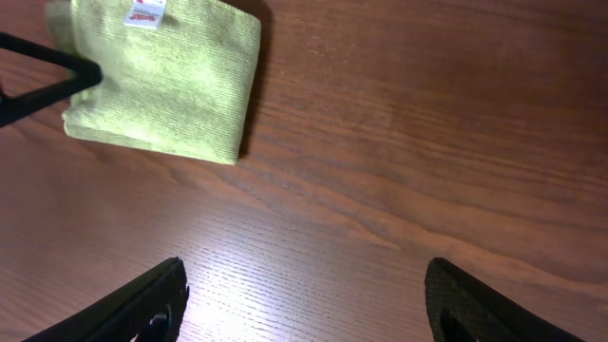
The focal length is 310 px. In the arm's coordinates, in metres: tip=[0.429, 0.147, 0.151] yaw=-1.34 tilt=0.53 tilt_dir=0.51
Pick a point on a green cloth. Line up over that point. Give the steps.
Green cloth: pixel (165, 105)
Spot straight below the gripper: (333, 228)
Offset right in the picture ≈ -0.134 m
Offset up in the picture ≈ 0.098 m
Picture right, in the arm's axes = (cos(yaw), sin(yaw)) = (cos(-1.34), sin(-1.34)) = (0.229, -0.973)
Picture up, in the arm's axes = (-sin(yaw), cos(yaw)) = (0.973, 0.229)
Move = offset right · picture right + offset up · picture up = -0.134 · (0.229, -0.973) + 0.098 · (0.973, 0.229) = (0.065, 0.153) m
New position = tip + move = (0.429, 0.147) + (0.065, 0.153) = (0.494, 0.300) m
Distance to move = √(0.065² + 0.153²) = 0.166 m
Already lined up (within 0.02 m)? 0.166 ≥ 0.02, so no
